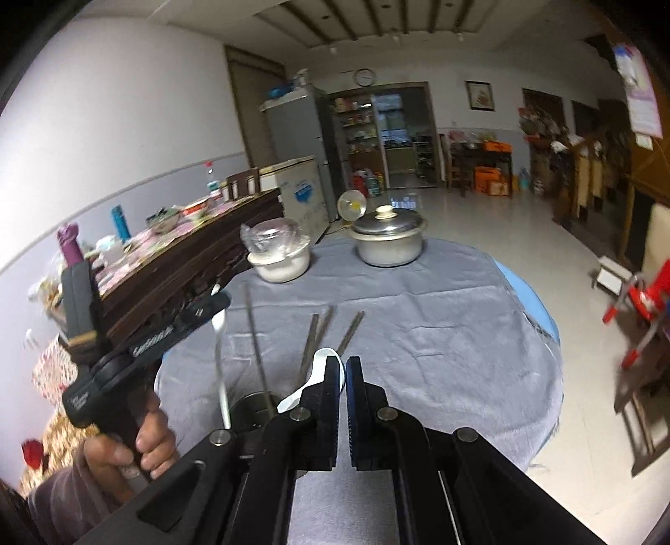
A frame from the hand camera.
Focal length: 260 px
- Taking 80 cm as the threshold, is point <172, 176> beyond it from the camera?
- Yep.
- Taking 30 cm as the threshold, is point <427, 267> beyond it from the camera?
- Yep.
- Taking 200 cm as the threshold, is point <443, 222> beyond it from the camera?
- Yep.
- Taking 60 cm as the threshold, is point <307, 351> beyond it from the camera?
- Nope.
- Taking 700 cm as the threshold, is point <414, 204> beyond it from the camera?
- Nope.
